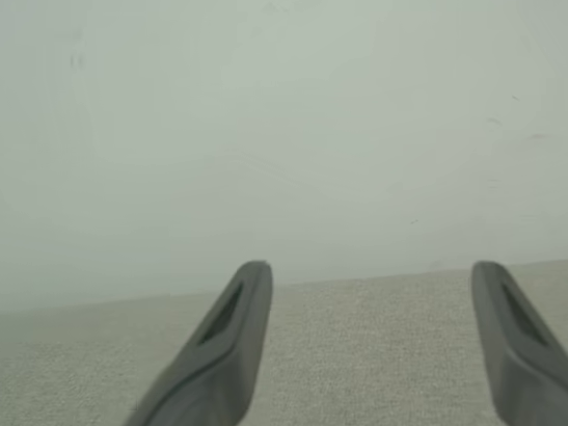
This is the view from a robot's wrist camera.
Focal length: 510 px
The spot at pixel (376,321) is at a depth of 397 millimeters.
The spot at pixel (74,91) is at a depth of 707 millimeters.
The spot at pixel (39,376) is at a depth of 441 millimeters.
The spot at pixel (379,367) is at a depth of 339 millimeters.
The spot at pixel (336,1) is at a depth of 581 millimeters.
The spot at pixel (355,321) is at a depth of 405 millimeters.
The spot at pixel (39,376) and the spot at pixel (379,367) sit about 285 millimeters from each other.
